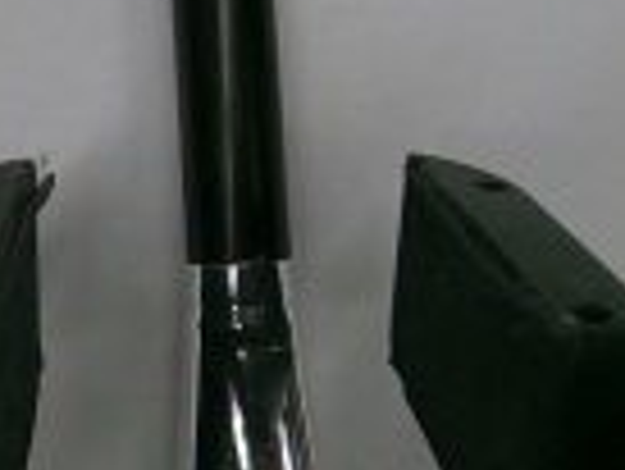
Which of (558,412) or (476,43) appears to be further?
(476,43)

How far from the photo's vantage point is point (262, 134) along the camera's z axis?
11.0 cm

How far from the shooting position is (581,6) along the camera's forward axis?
0.12 metres

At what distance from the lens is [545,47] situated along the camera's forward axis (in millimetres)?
124

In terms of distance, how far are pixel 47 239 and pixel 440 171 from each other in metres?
0.05

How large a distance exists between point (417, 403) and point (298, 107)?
1.55 inches

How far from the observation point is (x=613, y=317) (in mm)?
75

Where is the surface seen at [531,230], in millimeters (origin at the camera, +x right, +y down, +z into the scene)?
(17, -1, 85)

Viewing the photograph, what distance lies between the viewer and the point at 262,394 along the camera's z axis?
0.356 feet

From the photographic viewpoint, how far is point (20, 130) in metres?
0.11

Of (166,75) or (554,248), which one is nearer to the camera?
(554,248)

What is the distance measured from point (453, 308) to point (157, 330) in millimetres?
41

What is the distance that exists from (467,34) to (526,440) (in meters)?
0.06

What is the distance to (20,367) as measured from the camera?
0.08 m

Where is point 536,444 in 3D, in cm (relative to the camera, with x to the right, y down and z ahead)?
(1.6, 1.5, 7.7)

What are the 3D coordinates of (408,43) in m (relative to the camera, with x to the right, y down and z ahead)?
(0.011, -0.023, 0.121)

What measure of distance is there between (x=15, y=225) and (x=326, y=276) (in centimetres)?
4.6

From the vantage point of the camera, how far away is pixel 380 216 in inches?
4.76

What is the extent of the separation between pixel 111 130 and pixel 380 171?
0.106ft

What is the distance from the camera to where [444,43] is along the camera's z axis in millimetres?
122

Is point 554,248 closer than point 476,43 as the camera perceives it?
Yes
